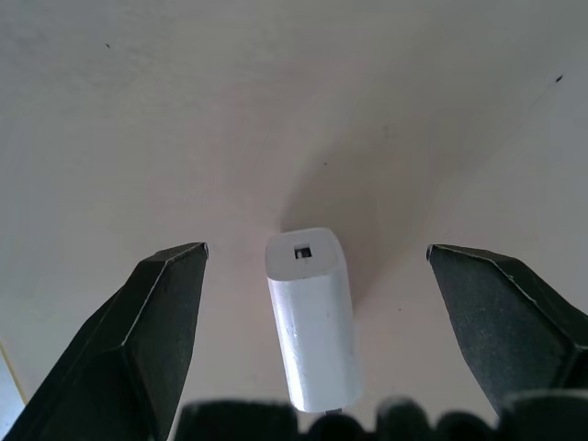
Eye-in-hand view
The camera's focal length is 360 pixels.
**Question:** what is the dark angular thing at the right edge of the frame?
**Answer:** It's one of the gripper's black jaws.

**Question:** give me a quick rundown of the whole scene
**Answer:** A white rounded block with a small dark slot in its end sits on a pale, mostly bare surface with a few dark specks. Black gripper jaws come in from the left and right, with blurry dark rounded shapes along the bottom edge. The block casts a soft shadow up and to the right.

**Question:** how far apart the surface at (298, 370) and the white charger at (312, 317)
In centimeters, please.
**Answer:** 2.0

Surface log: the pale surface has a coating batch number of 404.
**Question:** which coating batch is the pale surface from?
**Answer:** The pale surface is from coating batch 404.

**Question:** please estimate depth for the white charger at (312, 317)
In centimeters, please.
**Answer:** 11.4

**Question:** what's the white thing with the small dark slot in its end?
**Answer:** It's a small white rounded block that looks like a charger or adapter, though I can't be sure which.

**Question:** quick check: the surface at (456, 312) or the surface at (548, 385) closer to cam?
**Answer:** surface at (548, 385)

